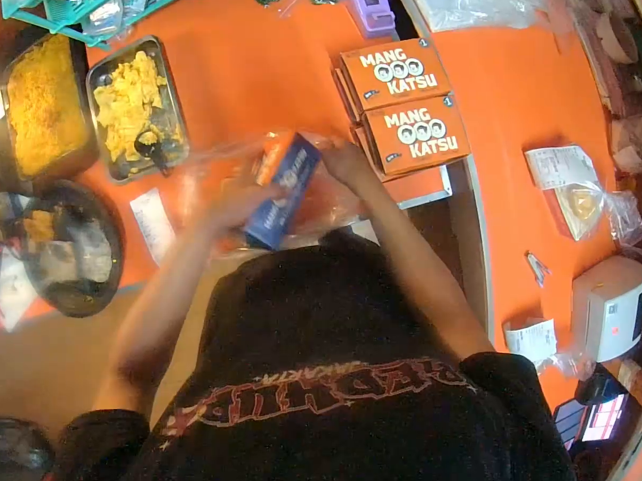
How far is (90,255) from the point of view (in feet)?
1.961

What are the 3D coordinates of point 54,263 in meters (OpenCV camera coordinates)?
(-0.650, 0.046, 0.613)

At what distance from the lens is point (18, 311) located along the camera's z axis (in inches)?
27.12

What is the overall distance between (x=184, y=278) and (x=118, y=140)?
0.442m

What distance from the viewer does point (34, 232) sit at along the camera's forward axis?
23.66 inches

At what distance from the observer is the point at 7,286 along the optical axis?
0.670 metres

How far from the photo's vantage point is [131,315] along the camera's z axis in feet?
1.133

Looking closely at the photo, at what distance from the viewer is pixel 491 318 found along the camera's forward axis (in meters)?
0.644

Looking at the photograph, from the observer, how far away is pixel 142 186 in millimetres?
638

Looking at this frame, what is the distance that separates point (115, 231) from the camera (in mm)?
612

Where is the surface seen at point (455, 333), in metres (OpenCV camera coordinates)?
(0.177, 0.112, 0.383)

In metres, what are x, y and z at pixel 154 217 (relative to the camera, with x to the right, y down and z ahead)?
(-0.369, -0.058, 0.667)

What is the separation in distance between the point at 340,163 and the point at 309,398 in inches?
14.17

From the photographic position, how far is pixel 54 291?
64.2 centimetres
